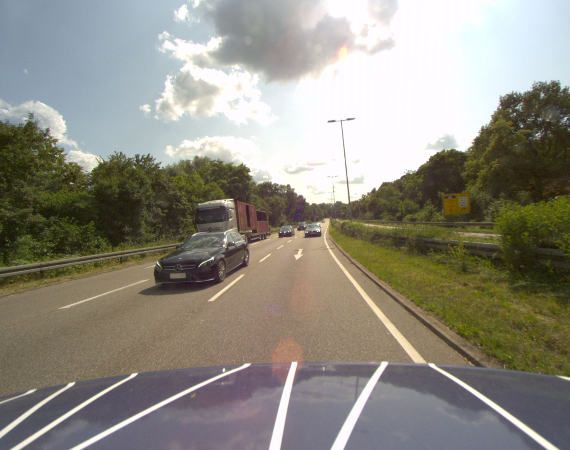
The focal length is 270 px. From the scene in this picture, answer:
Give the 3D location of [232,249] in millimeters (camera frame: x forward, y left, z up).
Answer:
(8495, 1648, -790)

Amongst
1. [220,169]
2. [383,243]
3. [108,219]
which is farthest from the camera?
[220,169]

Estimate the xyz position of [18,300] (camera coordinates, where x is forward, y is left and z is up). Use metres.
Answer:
(8.24, 7.92, -2.26)

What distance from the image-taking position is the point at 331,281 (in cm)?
751

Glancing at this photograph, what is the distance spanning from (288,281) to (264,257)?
6.46 m

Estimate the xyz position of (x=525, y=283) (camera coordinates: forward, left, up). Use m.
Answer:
(4.45, -4.18, -1.01)

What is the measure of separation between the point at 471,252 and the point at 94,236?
18691 millimetres

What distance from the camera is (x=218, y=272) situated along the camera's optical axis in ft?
24.5

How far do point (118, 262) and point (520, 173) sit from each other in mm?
41345

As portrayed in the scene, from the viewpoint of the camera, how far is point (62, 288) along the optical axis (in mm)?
9612

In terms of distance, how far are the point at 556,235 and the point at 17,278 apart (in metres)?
14.1

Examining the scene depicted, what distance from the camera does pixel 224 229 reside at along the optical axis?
19565mm

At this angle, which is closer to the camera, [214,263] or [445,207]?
[214,263]

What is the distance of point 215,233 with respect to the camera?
1964 centimetres

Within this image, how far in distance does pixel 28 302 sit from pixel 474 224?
91.5 feet

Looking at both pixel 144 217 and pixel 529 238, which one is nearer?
pixel 529 238

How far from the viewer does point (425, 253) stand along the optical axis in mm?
8475

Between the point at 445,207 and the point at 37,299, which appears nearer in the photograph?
the point at 37,299

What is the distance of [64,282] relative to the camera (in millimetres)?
10315

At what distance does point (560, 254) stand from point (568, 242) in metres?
0.51

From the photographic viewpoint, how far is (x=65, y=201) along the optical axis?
17.2 metres

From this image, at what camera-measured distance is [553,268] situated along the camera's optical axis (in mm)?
4107

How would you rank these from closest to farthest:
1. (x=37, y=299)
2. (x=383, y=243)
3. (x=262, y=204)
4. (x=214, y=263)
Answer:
1. (x=214, y=263)
2. (x=37, y=299)
3. (x=383, y=243)
4. (x=262, y=204)
